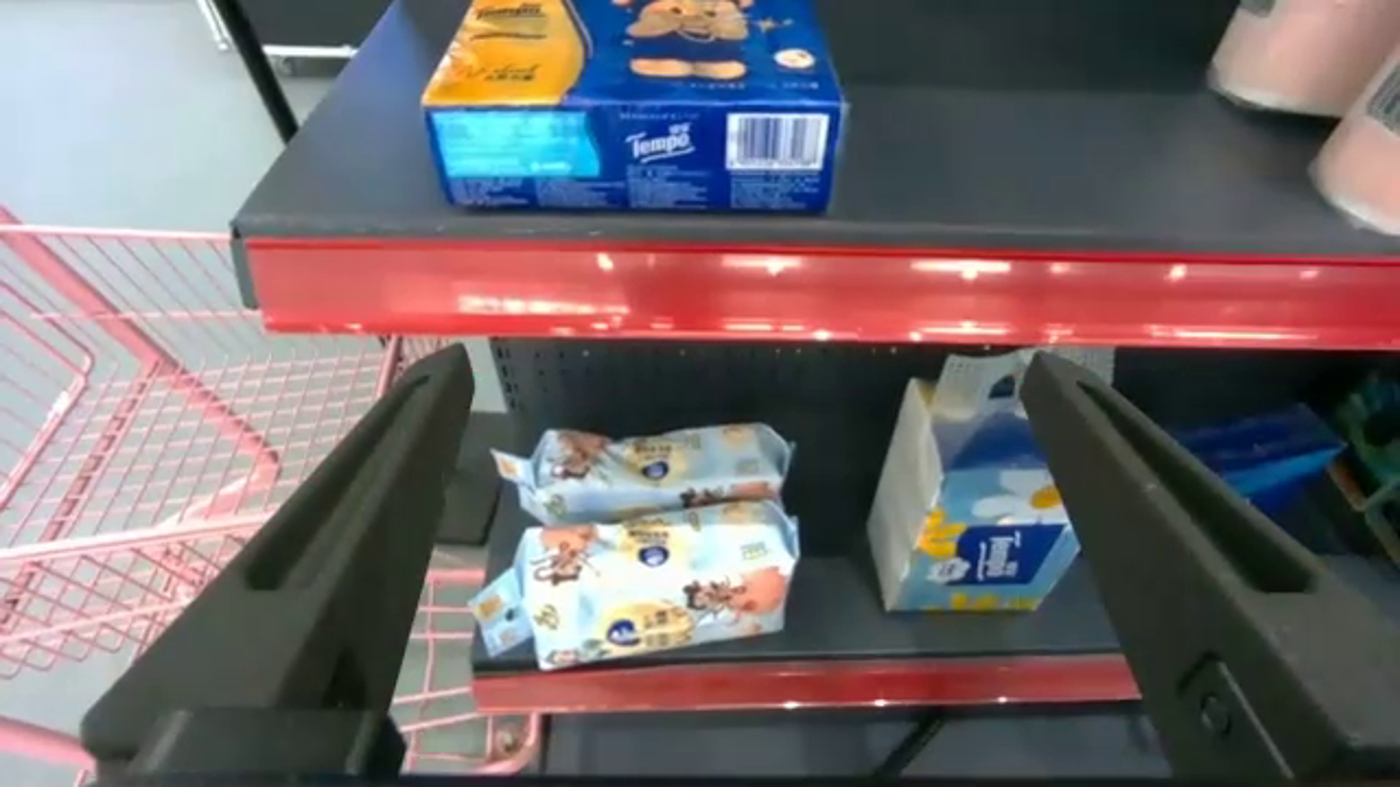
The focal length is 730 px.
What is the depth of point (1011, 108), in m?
0.382
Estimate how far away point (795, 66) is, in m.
0.283
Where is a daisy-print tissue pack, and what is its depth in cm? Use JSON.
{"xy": [974, 545], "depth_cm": 54.8}
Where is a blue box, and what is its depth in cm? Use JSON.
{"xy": [659, 106], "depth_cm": 26.8}
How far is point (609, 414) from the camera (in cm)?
79.8
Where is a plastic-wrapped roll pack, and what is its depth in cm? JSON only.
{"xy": [1304, 47], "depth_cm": 36.6}
